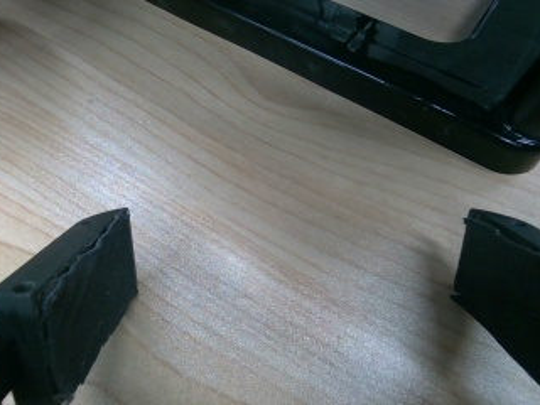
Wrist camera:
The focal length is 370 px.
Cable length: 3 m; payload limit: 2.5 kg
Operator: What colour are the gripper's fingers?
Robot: The gripper's fingers are black.
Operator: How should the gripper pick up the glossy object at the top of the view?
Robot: Close the jaws gently on its raised edge and lift slowly so it doesn't slip or get scratched.
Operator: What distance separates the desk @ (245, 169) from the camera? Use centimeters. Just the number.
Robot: 11.8
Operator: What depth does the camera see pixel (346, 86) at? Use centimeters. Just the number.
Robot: 12.8
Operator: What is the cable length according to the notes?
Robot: 3 m
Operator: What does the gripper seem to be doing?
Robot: Holding its jaws open above a surface, with nothing gripped
